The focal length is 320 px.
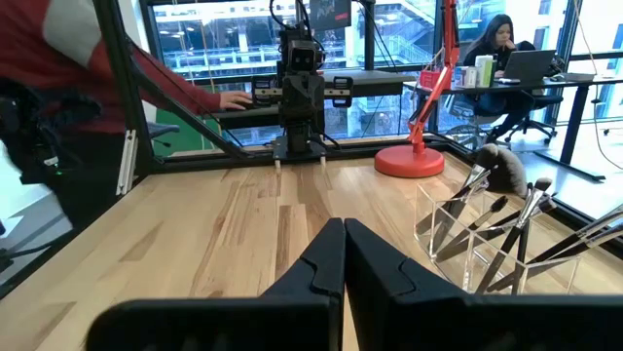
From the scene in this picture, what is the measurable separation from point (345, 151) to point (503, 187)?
45.0 centimetres

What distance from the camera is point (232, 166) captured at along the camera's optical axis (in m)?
0.751

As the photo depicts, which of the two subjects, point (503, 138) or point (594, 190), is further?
point (503, 138)

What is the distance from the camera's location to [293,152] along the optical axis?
0.754m

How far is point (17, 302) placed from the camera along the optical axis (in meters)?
0.352

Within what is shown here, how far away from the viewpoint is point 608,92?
125.72 inches

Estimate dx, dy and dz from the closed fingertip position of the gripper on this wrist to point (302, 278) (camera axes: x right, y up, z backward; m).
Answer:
(-0.013, -0.002, 0.045)

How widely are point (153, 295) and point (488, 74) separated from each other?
2.407 metres

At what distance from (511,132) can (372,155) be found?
302.8cm

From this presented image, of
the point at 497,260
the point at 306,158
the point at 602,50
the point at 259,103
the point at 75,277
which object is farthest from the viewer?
the point at 602,50

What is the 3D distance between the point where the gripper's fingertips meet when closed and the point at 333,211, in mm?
416

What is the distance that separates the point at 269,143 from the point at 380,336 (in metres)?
0.847

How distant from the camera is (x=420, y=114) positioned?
66.7 centimetres

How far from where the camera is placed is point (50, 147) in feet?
2.314

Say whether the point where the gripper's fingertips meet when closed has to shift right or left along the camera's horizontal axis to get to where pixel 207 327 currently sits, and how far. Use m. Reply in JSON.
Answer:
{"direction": "left", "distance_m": 0.022}

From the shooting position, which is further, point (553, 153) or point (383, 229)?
point (553, 153)

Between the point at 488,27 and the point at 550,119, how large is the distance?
147.5 cm

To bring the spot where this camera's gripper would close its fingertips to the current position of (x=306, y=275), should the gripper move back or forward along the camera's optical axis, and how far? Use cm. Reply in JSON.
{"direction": "back", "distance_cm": 4.3}

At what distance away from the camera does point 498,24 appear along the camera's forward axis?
100.70 inches

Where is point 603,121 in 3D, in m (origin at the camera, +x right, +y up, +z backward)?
(2.986, 0.571, -3.262)

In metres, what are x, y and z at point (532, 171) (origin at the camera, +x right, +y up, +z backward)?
(1.845, 0.044, -2.672)

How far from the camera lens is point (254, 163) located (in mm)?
754

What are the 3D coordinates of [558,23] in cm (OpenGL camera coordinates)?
(254.8, 160.4, -329.9)

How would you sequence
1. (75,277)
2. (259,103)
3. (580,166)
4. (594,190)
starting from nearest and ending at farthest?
(75,277), (259,103), (594,190), (580,166)

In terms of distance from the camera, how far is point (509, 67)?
88.83 inches

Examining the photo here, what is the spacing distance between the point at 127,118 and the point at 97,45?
0.687 feet

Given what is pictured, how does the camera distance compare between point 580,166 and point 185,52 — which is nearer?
point 580,166
